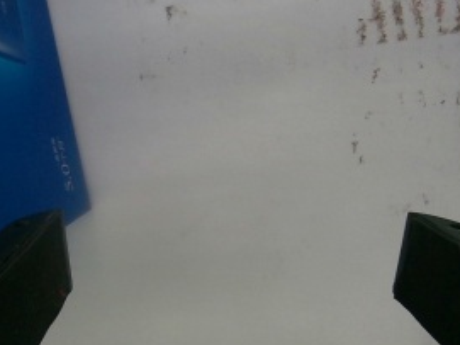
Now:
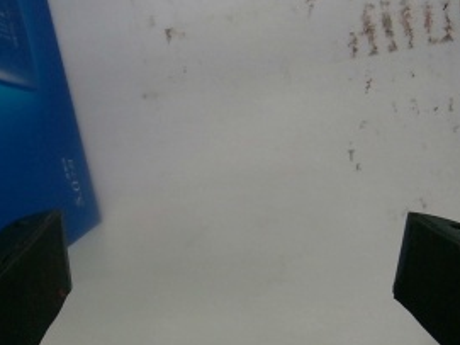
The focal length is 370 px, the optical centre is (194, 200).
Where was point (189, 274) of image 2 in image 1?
[182, 267]
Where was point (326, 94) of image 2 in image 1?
[332, 82]
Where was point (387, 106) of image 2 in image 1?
[394, 97]
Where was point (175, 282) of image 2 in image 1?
[167, 275]
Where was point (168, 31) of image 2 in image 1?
[169, 9]
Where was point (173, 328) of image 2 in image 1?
[164, 323]
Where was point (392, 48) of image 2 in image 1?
[402, 37]
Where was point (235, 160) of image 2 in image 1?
[234, 148]
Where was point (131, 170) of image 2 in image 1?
[124, 156]
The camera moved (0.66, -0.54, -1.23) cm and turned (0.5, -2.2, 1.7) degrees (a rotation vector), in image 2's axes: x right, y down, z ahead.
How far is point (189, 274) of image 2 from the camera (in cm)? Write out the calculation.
Match in image 1: (182, 267)
Lens distortion: small
Without the rotation = (182, 267) rotated by (-0.5, 2.2, -1.7) degrees = (198, 270)
Shift in x = 198 − 189 = 9 px, too small to triangulate
Estimated depth ≈ 27.6 cm
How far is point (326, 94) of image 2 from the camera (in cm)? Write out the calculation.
Match in image 1: (332, 82)
Lens distortion: small
Without the rotation = (332, 82) rotated by (-0.5, 2.2, -1.7) degrees = (344, 80)
Shift in x = 344 − 326 = 18 px
Pixels from centre = 344 − 194 = 150 px
Depth = (focal length × move right − pixels from centre × move ahead) ÷ shift = (370 × 0.66 − 150 × (-1.23)) ÷ 18 = (244.2 − (-184.5)) ÷ 18 = 428.7 ÷ 18 = 23.8 cm
